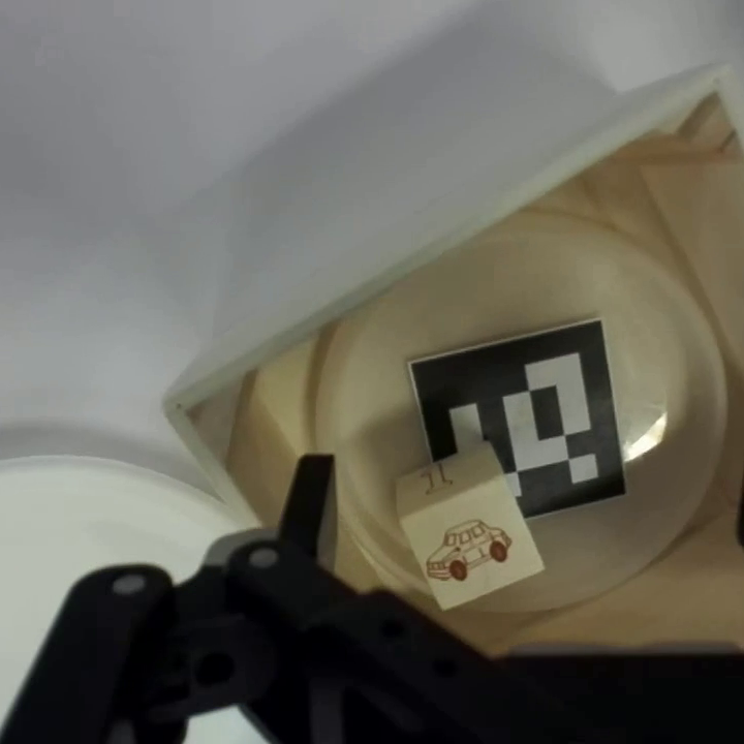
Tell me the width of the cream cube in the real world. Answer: 3.1 centimeters.
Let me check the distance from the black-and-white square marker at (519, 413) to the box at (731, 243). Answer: 6.9 centimeters.
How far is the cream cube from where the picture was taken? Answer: 20.3 centimeters.
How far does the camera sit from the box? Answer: 18.4 centimeters.
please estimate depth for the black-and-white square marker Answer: 21.0 centimeters.
